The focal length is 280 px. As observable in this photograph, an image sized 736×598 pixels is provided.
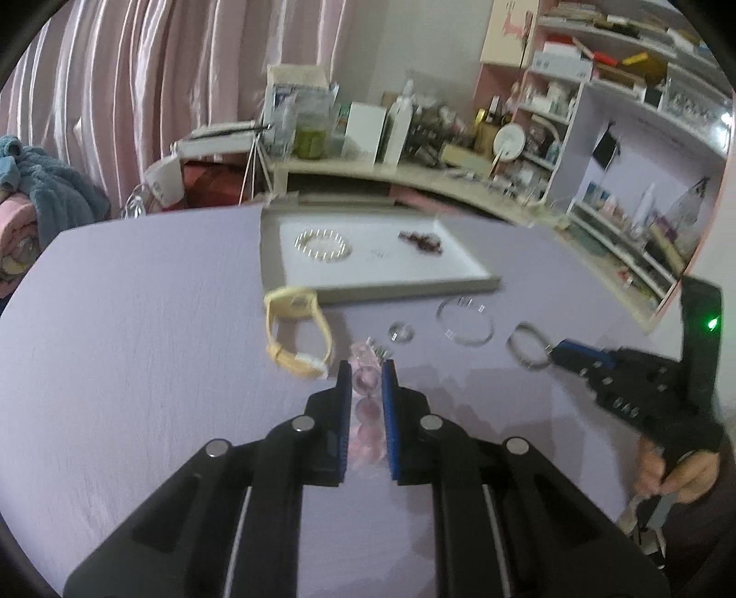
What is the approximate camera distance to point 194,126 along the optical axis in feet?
2.473

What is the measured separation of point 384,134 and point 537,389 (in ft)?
2.830

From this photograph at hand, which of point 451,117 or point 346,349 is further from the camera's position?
point 451,117

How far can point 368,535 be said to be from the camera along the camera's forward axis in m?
0.135

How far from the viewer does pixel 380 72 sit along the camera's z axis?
2.882ft

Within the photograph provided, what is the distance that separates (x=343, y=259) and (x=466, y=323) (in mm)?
171

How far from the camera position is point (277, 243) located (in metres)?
0.358

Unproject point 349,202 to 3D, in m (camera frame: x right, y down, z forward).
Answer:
(-0.051, -0.290, 0.800)

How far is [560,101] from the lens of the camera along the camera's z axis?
69.6 centimetres

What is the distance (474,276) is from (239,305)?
314 millimetres

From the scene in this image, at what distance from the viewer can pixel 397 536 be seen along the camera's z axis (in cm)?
13.6

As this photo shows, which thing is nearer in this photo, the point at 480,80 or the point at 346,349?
the point at 346,349

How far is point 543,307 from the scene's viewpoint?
0.370m

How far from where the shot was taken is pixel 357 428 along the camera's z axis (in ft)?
0.360

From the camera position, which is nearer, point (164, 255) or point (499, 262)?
point (164, 255)

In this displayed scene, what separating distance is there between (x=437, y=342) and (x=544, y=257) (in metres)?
0.417

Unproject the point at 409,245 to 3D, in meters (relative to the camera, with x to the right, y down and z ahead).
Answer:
(0.064, -0.082, 0.416)

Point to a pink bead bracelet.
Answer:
(365,382)
